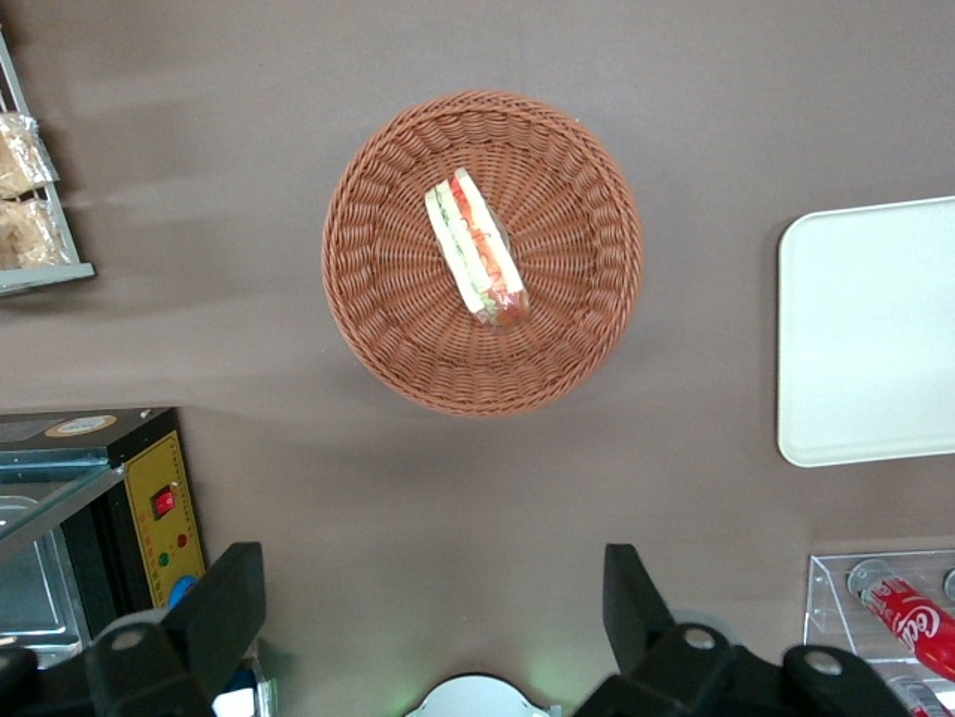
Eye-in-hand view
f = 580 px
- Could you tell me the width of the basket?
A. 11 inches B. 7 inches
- A.
